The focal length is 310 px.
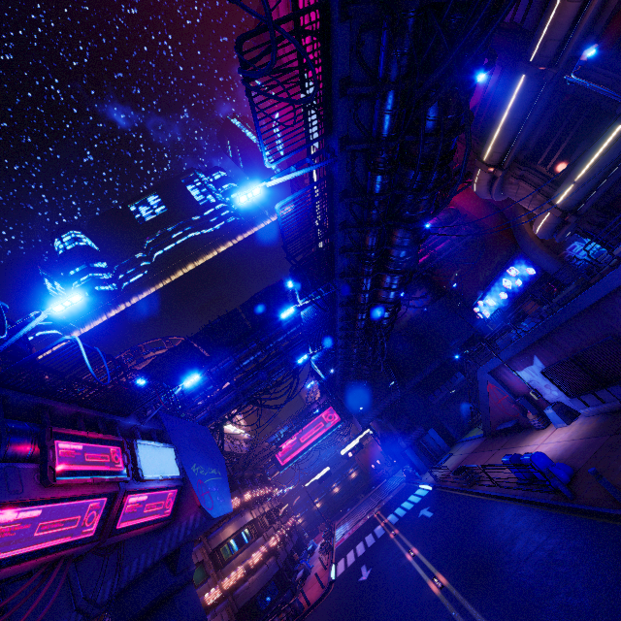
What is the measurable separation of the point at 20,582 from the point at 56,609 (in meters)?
2.43

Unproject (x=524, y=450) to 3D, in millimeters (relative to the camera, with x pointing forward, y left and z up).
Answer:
(17781, -12252, -8029)

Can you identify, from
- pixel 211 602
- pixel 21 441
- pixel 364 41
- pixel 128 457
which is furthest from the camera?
pixel 211 602

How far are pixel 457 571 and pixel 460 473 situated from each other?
26.4 feet

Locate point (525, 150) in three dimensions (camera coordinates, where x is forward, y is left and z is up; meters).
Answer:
(17.23, -11.93, 8.86)

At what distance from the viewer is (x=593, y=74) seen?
13.1 meters

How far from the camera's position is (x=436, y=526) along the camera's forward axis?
59.7 ft

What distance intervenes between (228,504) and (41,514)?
11.6 metres

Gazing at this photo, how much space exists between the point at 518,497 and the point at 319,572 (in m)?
22.6

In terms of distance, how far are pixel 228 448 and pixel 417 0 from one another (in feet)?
134

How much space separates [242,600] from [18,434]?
26.4m

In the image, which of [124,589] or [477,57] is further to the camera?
[124,589]

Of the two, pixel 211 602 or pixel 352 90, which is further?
pixel 211 602

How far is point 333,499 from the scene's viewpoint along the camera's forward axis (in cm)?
6906

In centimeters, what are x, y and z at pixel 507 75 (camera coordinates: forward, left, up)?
(1609, -1023, 1220)

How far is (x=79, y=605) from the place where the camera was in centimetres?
1430

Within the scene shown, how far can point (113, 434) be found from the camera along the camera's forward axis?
13.7m

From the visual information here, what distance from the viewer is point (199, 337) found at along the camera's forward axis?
79.4 feet

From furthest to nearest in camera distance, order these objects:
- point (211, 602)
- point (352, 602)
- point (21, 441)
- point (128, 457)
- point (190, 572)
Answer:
1. point (211, 602)
2. point (352, 602)
3. point (190, 572)
4. point (128, 457)
5. point (21, 441)

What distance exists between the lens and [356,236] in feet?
44.9

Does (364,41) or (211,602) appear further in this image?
(211,602)

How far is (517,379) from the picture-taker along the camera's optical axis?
19.5m

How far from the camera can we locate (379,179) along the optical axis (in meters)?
10.3
